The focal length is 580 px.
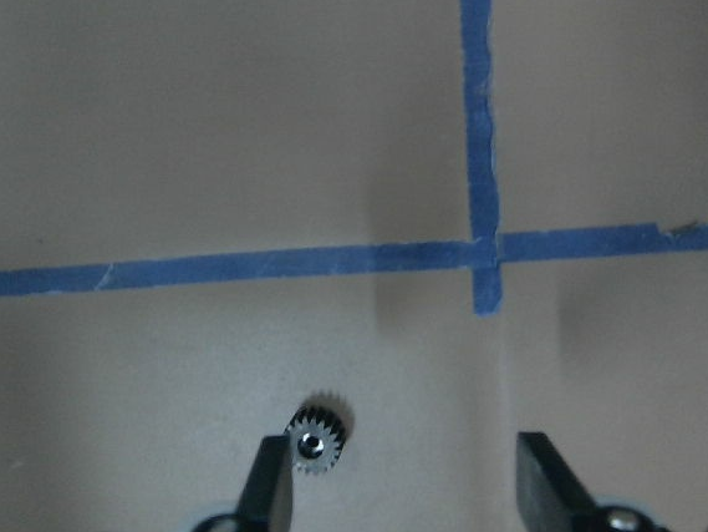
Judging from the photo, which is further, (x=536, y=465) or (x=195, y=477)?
(x=195, y=477)

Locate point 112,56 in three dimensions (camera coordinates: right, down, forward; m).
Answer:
(-0.085, -0.074, 0.203)

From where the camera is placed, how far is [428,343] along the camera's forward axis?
0.205 meters

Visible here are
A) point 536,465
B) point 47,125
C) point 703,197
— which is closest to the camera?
point 536,465

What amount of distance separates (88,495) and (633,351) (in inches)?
8.46

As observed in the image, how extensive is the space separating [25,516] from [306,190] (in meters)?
0.182

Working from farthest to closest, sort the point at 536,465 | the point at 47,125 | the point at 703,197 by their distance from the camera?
the point at 47,125, the point at 703,197, the point at 536,465

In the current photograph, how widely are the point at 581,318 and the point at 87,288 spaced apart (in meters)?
0.180

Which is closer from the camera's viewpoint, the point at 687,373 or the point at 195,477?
the point at 687,373

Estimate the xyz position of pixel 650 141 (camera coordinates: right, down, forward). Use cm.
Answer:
(9.4, -4.0, 18.3)

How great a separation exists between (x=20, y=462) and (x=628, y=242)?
0.813 feet

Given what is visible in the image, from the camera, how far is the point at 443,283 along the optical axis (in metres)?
0.200

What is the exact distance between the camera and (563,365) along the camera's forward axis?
0.653 ft

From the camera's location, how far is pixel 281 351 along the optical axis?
0.699 ft

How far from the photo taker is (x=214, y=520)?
0.110m

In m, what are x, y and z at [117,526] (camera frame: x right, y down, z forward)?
(-0.095, 0.105, 0.236)

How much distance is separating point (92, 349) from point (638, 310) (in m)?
0.199

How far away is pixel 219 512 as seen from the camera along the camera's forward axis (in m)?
0.228

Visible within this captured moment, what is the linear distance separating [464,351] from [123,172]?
0.138 metres

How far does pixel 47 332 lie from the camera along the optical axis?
0.741 ft

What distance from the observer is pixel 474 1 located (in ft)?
0.600

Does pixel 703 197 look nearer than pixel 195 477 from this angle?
Yes

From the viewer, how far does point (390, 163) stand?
19.6 centimetres
